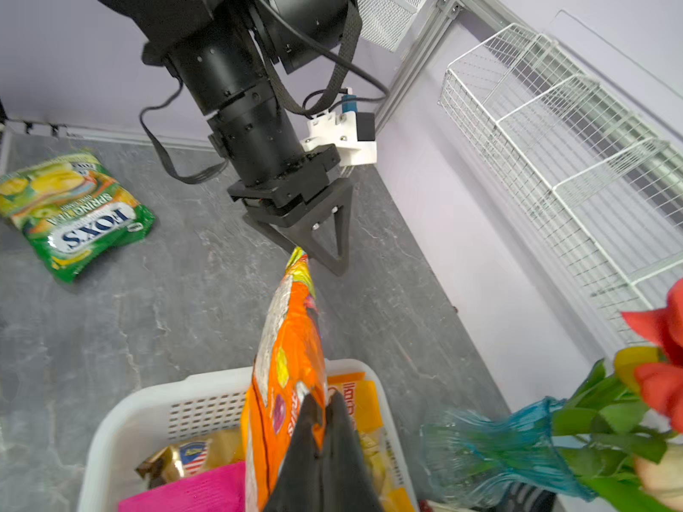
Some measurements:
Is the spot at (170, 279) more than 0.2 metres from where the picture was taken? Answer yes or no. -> yes
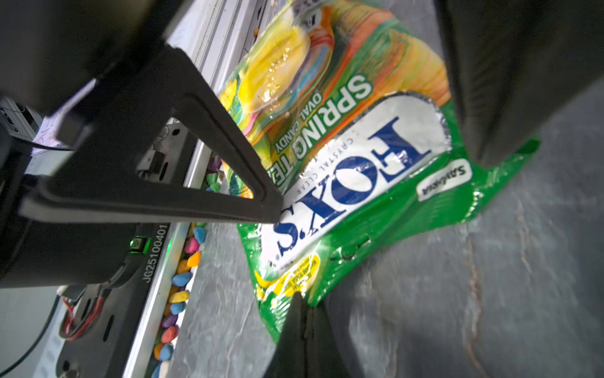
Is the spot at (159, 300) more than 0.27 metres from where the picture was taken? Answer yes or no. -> no
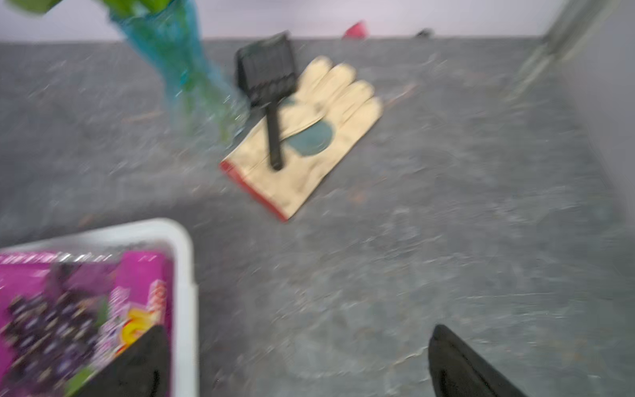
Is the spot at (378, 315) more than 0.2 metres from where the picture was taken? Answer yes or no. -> yes
